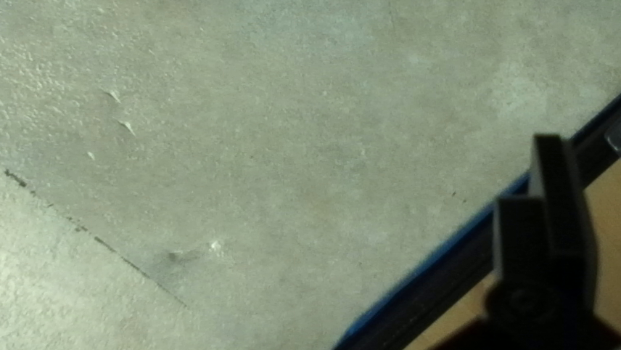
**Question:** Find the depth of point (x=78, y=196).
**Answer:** ~0.387 m

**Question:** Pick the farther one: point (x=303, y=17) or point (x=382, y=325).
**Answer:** point (x=382, y=325)

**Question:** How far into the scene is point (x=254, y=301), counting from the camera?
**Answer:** ~0.420 m

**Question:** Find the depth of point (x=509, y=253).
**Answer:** ~0.121 m

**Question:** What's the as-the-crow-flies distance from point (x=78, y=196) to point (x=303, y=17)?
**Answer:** ~0.134 m

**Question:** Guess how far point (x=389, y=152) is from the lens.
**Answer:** ~0.396 m

